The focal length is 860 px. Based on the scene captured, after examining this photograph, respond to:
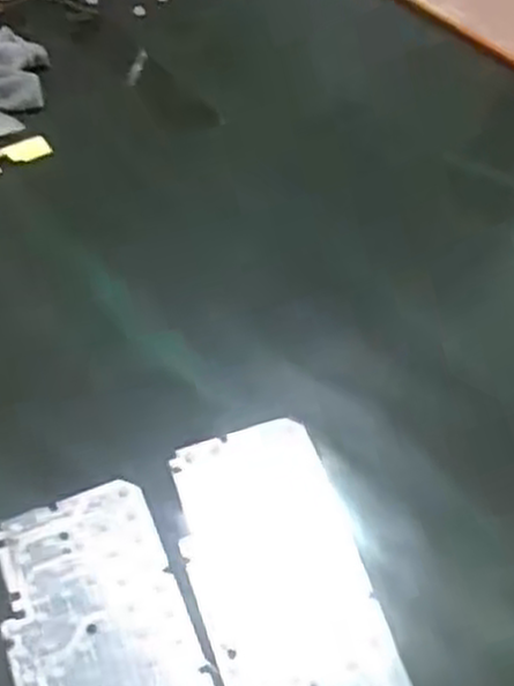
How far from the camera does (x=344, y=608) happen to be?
0.563 meters

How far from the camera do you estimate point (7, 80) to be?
818 millimetres

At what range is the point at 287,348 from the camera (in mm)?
716

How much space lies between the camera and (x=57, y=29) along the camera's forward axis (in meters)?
0.927

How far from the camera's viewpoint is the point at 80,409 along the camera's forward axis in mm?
719

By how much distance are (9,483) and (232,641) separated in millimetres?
201

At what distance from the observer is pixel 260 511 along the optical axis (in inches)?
23.89

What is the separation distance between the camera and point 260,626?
1.829ft

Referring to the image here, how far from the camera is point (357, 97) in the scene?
3.291 ft

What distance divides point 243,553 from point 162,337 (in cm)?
23.6

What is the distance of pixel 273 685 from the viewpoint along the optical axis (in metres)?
0.535

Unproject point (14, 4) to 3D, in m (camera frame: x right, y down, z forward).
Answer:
(-0.246, -0.345, 0.900)

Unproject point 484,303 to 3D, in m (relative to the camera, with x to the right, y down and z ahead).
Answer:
(0.205, -0.035, 0.764)

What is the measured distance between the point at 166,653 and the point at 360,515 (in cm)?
17.8

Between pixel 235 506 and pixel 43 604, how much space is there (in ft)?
0.468

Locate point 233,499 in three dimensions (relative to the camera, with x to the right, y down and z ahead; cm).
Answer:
(-1.6, 11.3, 61.3)

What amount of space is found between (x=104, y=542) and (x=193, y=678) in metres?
0.113
